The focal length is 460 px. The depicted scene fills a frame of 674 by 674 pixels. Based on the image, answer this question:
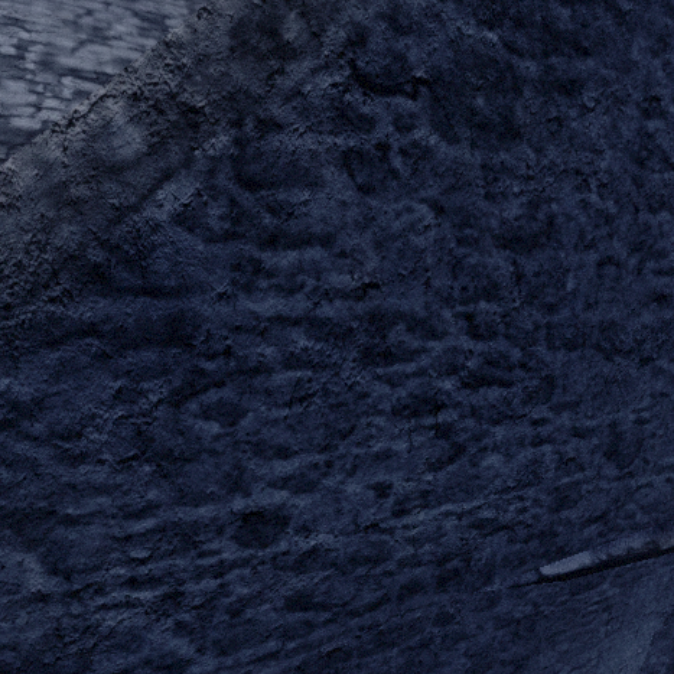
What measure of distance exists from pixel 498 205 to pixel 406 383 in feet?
2.88

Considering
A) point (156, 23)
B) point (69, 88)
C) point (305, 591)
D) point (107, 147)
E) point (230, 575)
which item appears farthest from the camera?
point (156, 23)

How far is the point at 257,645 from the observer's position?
6.79ft

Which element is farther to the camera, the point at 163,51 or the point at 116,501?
the point at 116,501

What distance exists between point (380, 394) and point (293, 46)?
4.35 feet

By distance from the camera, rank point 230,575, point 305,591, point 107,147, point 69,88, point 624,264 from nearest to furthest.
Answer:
point 107,147 → point 230,575 → point 305,591 → point 624,264 → point 69,88

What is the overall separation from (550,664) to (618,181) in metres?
3.25

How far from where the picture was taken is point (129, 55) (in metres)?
4.61

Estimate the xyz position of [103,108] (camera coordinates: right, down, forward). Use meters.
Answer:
(-0.72, -0.69, 1.48)

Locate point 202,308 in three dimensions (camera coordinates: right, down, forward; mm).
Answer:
(-473, -96, 1647)

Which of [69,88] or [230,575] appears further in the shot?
[69,88]

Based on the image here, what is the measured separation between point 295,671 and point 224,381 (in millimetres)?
1596

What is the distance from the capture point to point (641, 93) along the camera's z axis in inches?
88.7

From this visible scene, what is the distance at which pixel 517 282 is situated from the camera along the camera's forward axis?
220 cm

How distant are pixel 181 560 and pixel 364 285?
1.34m

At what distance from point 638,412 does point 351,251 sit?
2.23 m

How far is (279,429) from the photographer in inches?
73.5

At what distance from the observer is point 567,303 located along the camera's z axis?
93.3 inches

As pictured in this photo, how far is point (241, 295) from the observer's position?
1692 millimetres

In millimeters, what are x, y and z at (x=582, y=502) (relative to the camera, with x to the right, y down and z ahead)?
(1552, 1055, 2833)

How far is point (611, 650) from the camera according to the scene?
3470 mm

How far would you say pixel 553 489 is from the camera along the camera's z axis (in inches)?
105

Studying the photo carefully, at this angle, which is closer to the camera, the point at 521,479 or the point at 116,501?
the point at 116,501
